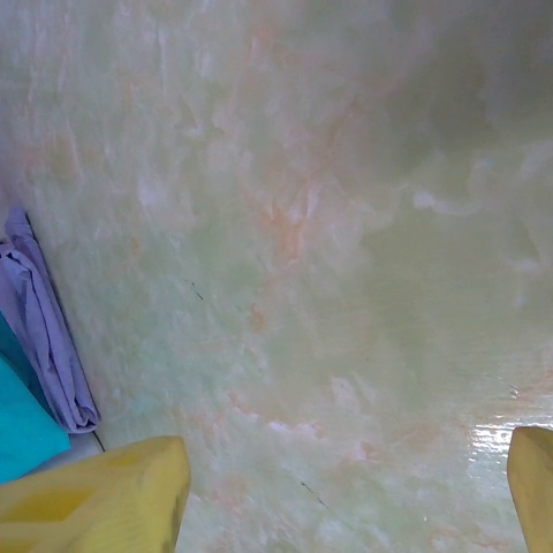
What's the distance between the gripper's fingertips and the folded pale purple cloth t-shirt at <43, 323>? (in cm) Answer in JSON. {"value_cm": 42.9}
